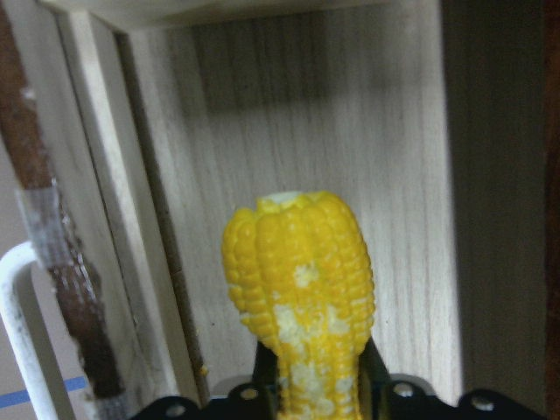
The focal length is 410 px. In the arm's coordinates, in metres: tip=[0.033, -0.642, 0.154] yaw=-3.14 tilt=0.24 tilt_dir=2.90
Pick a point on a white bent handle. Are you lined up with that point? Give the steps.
White bent handle: at (20, 311)
Where the gripper would land: (313, 357)
Gap right in the picture ≈ -0.104 m
Gap up in the picture ≈ 0.028 m
Picture right, in the arm's axes = (cos(yaw), sin(yaw)) = (cos(-3.14), sin(-3.14)) = (-1.000, -0.002)
Picture up, in the arm's axes = (-sin(yaw), cos(yaw)) = (0.002, -1.000)
Move = gap right * picture right + gap up * picture up = -0.104 * (-1.000, -0.002) + 0.028 * (0.002, -1.000) = (0.104, -0.028) m
New position = tip + move = (0.033, -0.642) + (0.104, -0.028) = (0.137, -0.670) m
Length of the move = sqrt(0.104^2 + (-0.028)^2) = 0.108 m
Lined up (within 0.02 m)? 0.108 >= 0.02, so no
